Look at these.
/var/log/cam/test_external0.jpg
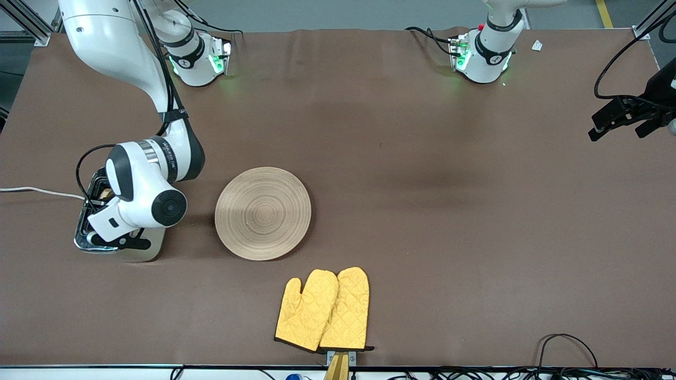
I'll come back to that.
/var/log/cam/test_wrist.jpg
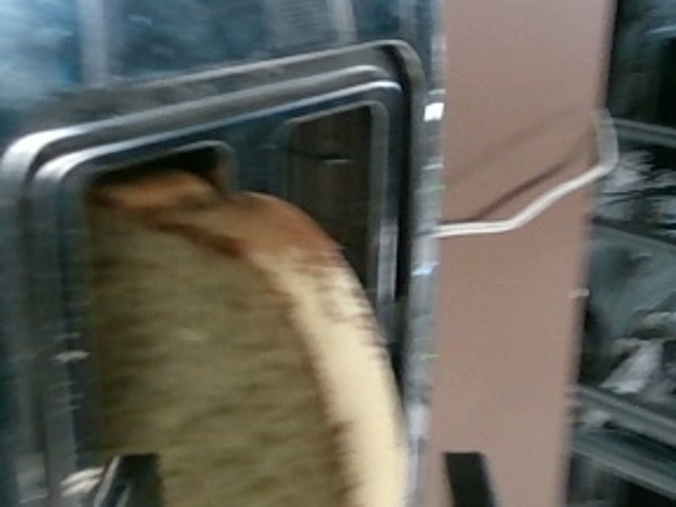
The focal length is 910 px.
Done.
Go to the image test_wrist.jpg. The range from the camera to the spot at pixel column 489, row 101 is six hundred eighteen millimetres.
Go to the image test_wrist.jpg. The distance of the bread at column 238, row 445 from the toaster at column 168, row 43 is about seventy-seven millimetres.
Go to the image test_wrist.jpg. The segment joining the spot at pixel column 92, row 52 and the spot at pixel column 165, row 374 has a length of sixty-three millimetres.
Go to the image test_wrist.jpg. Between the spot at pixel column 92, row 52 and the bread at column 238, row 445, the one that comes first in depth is the spot at pixel column 92, row 52.
